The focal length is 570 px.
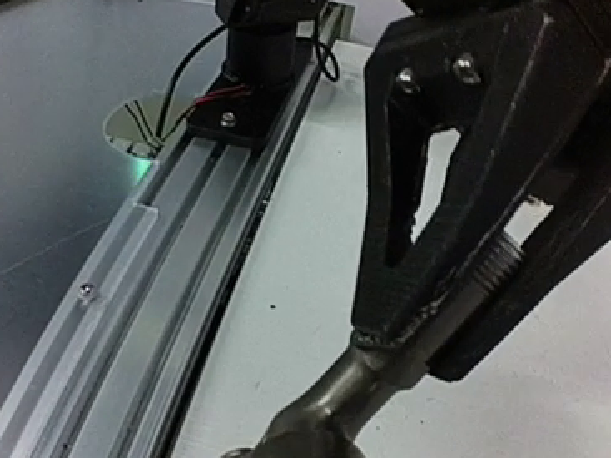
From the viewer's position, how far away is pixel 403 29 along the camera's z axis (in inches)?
5.89

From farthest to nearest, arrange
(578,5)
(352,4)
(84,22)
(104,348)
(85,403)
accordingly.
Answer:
(352,4), (84,22), (104,348), (85,403), (578,5)

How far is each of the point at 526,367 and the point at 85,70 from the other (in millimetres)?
481

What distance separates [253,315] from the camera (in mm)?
366

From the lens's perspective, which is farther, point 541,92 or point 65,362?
point 65,362

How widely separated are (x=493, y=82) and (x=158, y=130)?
1.322 ft

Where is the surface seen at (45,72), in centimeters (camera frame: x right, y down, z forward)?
(-26.4, -16.0, 52.9)

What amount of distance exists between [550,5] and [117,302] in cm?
30.9

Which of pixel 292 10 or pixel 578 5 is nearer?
pixel 578 5

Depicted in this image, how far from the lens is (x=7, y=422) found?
27.8cm

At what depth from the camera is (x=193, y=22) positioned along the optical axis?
62.9cm

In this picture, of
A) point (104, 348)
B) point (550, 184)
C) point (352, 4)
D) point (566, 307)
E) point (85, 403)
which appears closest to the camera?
point (550, 184)

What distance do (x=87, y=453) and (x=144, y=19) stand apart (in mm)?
513

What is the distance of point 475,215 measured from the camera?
0.114 metres

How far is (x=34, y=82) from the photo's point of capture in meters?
0.515

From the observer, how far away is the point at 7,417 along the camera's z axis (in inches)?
11.02

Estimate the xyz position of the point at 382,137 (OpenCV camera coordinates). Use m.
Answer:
(0.020, -0.023, 0.144)

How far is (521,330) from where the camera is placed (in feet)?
1.250

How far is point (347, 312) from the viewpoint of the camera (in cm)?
37.6

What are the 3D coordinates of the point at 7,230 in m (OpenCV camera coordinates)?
(-0.216, 0.001, 0.378)

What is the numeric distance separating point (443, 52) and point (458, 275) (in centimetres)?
5.3

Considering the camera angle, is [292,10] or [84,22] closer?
[292,10]

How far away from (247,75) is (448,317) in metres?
0.425
